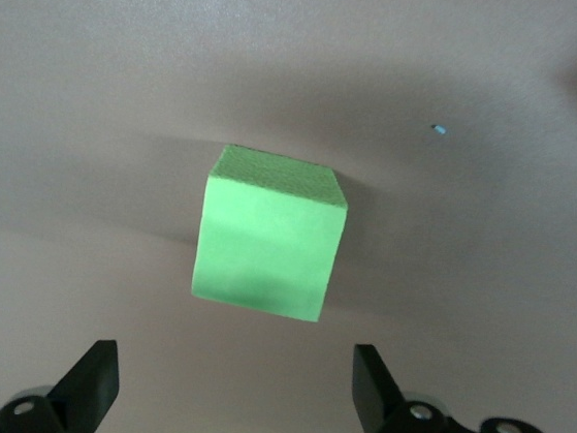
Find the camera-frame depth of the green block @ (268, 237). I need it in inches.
Roughly 6.8 inches from the viewpoint.
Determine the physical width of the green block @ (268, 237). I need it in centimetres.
I'd estimate 6.0 centimetres.
